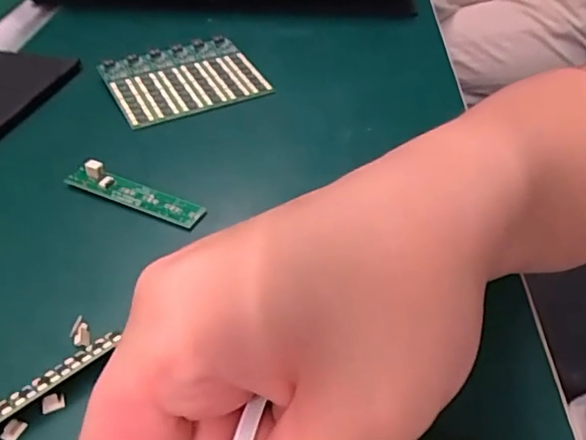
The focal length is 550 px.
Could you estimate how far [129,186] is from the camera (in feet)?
0.993

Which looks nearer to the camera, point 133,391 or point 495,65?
point 133,391

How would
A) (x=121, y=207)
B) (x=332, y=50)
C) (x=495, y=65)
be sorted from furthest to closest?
(x=495, y=65), (x=332, y=50), (x=121, y=207)

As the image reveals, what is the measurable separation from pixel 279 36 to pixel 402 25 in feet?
0.371

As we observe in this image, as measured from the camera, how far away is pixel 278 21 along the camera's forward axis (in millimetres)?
487

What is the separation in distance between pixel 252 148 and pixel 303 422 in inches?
9.63

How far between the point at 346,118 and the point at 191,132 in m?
0.103

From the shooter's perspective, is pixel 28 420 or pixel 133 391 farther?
pixel 28 420

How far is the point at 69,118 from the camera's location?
0.353 meters

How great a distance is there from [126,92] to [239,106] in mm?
79

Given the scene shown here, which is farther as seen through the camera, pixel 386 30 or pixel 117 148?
pixel 386 30

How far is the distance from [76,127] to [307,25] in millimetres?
237

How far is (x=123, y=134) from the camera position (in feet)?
1.144

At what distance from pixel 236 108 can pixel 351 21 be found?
175 millimetres

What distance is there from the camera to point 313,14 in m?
0.500

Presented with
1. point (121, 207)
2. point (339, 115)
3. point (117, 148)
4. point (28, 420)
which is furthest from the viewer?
point (339, 115)

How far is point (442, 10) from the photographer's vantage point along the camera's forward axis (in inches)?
36.80

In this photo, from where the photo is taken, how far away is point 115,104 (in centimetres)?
37.3

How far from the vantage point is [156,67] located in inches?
15.89

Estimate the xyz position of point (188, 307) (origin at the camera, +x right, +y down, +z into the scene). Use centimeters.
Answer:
(-2.0, 1.7, 10.6)

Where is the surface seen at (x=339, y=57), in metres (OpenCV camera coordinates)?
(0.037, -0.127, 0.428)

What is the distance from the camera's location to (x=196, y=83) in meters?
0.389

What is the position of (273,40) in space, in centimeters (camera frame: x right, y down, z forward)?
(-1.6, -14.8, 45.2)
